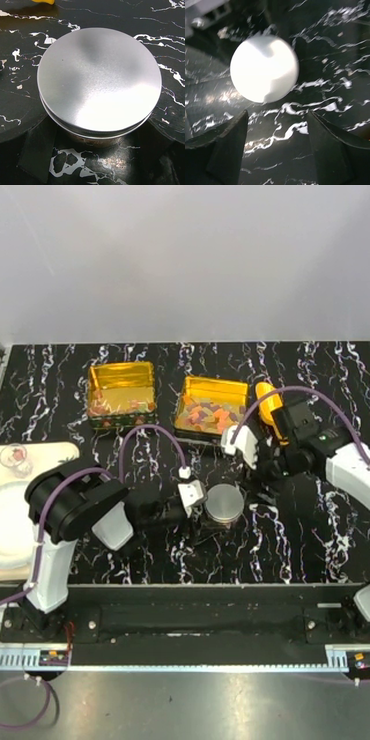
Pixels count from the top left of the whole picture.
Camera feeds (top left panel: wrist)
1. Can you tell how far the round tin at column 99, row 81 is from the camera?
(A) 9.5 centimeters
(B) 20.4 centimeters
A
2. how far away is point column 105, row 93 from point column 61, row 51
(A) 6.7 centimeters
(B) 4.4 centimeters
B
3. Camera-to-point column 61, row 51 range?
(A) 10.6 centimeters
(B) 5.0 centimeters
A
